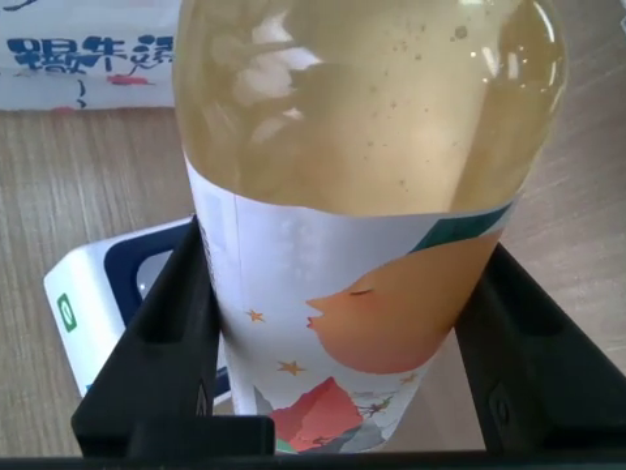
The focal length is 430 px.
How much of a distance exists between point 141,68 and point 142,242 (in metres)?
0.118

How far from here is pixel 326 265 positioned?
71 mm

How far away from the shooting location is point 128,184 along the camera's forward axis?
27.8 cm

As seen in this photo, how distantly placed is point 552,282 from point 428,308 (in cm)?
37.7

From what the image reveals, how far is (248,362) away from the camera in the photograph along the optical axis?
10.0 cm

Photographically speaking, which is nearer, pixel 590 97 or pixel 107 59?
pixel 107 59

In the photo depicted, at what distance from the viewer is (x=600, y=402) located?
2.68 inches

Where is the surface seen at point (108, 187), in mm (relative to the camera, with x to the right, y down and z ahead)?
(-131, -31, 269)

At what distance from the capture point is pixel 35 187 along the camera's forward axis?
0.240m

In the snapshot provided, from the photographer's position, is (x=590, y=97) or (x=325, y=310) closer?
(x=325, y=310)

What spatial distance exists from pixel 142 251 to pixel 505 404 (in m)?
0.178

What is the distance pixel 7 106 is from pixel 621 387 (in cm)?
30.1

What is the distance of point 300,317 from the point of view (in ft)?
0.269

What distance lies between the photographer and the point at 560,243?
15.75 inches

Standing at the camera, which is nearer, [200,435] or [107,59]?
[200,435]

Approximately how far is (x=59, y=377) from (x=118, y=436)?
0.617ft

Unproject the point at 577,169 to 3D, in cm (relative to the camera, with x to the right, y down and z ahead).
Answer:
(23.7, -5.9, 39.4)

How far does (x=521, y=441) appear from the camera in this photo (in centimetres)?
7.4

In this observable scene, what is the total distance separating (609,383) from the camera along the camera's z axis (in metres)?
0.071

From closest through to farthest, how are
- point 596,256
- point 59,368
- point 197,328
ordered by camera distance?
1. point 197,328
2. point 59,368
3. point 596,256

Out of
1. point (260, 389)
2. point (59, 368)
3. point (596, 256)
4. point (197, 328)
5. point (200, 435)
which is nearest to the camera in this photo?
point (200, 435)

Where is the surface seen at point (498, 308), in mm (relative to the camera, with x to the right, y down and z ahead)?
(36, 14, 85)

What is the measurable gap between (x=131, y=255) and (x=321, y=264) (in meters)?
0.162
